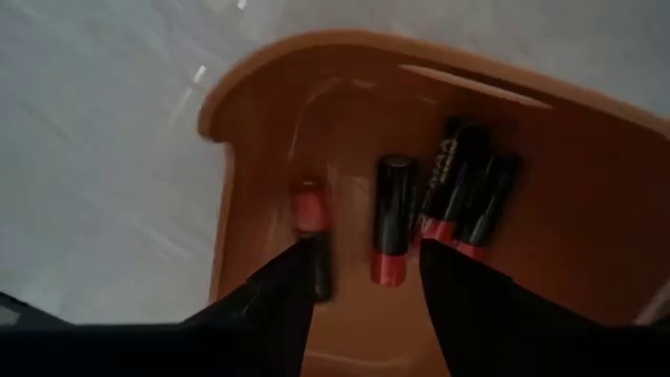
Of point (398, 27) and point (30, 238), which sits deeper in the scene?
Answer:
Point (30, 238) is deeper.
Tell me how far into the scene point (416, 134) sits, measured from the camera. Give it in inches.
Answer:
Roughly 4.7 inches.
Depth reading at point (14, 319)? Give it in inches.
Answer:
Roughly 6.5 inches from the viewpoint.
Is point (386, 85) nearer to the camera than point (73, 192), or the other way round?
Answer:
Going with point (386, 85).
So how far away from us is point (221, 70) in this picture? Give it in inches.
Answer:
Roughly 4.4 inches.
